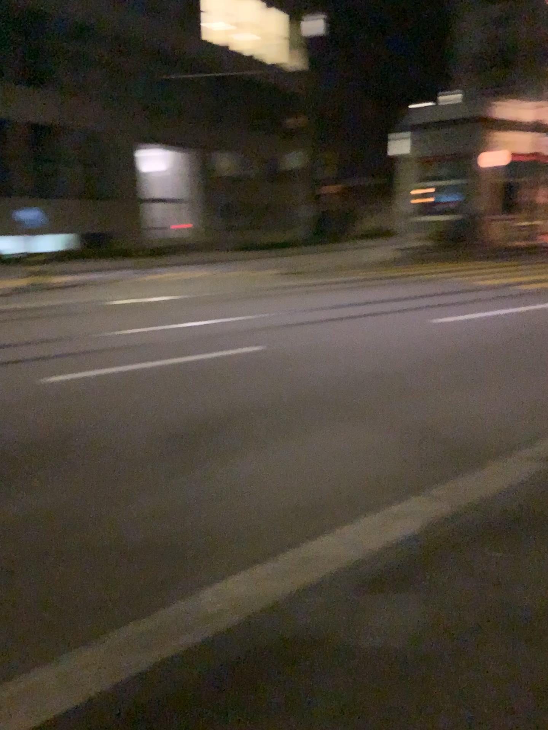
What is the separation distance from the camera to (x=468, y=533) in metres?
3.09

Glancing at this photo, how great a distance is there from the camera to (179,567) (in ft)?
10.0

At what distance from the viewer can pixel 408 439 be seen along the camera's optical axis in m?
4.62

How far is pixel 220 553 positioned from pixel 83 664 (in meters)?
0.99

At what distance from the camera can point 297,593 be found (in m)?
2.68

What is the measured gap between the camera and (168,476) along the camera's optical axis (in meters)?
4.16

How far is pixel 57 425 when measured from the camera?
4.94m

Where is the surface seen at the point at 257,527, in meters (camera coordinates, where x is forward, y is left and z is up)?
(3.45, 0.09, -0.96)

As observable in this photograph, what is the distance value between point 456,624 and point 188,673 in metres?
1.04

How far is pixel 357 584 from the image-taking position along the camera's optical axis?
8.90 feet

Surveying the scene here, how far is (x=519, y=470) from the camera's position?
375 cm

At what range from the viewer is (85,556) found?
3.17m

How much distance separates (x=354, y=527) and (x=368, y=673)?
43.7 inches

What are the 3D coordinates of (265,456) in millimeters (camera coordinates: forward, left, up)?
(4477, 54, -725)

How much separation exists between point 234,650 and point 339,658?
1.30 ft

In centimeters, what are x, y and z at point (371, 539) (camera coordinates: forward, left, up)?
(310, -50, -92)

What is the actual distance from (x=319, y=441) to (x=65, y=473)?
6.02 ft
